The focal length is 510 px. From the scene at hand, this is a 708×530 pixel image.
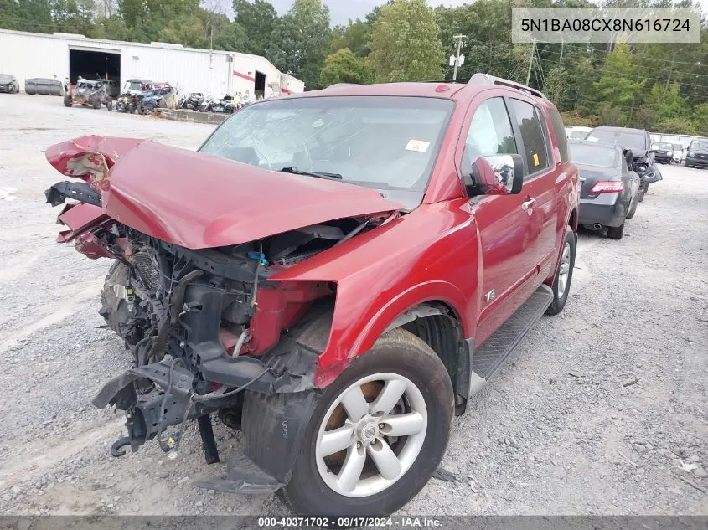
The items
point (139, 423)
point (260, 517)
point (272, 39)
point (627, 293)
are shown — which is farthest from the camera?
point (272, 39)

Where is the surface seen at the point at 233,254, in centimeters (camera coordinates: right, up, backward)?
(-49, 4, -209)

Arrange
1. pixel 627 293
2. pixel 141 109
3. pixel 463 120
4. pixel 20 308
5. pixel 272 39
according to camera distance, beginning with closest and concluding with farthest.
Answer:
1. pixel 463 120
2. pixel 20 308
3. pixel 627 293
4. pixel 141 109
5. pixel 272 39

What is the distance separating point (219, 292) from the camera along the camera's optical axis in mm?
2064

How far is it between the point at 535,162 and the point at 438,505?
8.59ft

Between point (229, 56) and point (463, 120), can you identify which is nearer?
point (463, 120)

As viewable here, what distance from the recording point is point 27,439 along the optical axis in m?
2.83

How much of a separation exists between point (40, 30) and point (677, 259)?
296 ft

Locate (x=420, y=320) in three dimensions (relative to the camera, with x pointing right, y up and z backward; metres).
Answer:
(0.34, -0.29, -2.66)

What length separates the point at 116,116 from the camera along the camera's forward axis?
26859 mm

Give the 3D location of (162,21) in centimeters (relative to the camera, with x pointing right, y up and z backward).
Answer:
(-2886, 3667, -7744)

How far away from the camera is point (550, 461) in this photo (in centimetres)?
291

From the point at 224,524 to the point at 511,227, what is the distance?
2307 mm

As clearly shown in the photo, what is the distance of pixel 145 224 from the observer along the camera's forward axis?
2.04 meters

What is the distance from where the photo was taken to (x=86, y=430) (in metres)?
2.94

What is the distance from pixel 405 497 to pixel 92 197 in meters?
2.18

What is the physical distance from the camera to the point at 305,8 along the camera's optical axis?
78.2 m

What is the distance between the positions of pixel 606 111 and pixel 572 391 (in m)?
60.5

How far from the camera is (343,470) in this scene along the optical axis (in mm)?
2229

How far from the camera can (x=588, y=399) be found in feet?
11.8

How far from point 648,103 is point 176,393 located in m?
69.0

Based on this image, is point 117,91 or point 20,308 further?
point 117,91

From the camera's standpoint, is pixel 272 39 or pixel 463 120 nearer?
pixel 463 120
